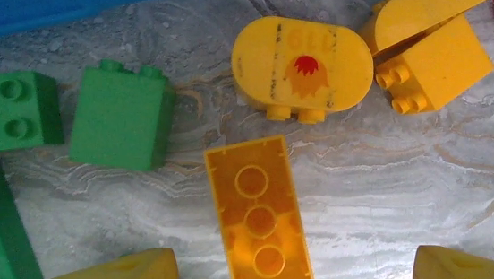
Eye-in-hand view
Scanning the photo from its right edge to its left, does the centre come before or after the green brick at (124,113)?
Before.
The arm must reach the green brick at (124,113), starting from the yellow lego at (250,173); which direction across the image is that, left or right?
Left.
